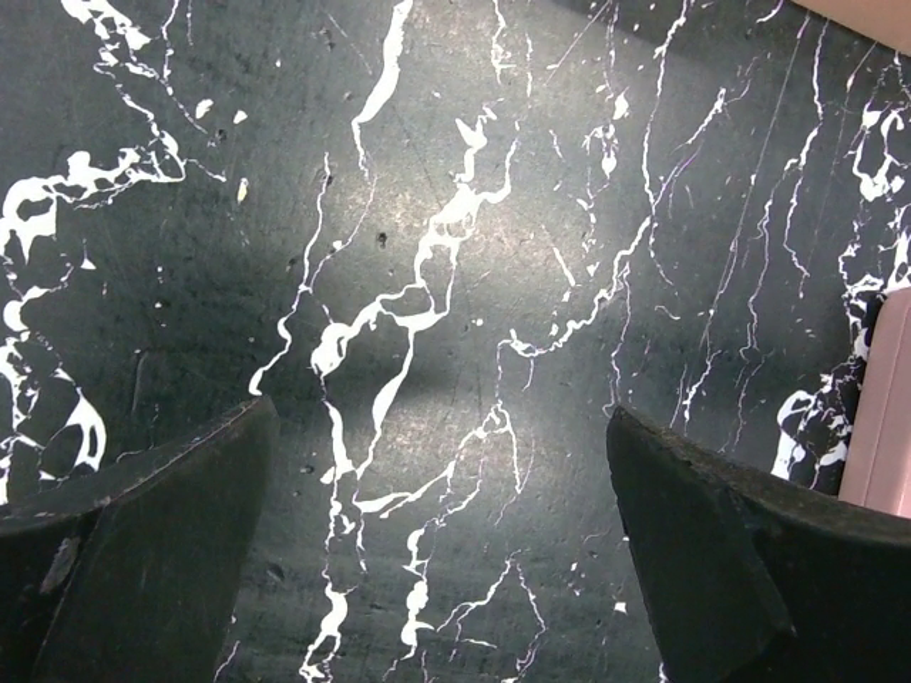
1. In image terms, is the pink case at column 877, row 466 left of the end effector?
No
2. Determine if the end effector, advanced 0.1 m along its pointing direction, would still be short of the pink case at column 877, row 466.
No
